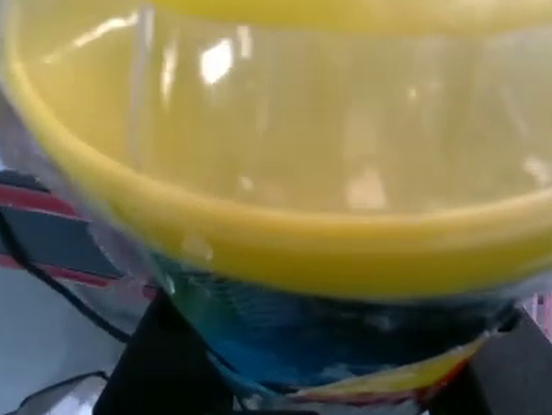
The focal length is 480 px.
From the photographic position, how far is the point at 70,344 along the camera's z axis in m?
1.160

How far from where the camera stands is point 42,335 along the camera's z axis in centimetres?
117.0

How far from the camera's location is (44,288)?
1204mm

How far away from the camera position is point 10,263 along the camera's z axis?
3.898ft

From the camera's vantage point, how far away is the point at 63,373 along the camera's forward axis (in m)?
1.141

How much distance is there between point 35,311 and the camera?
1.189 m

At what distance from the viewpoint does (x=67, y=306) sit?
3.893 ft
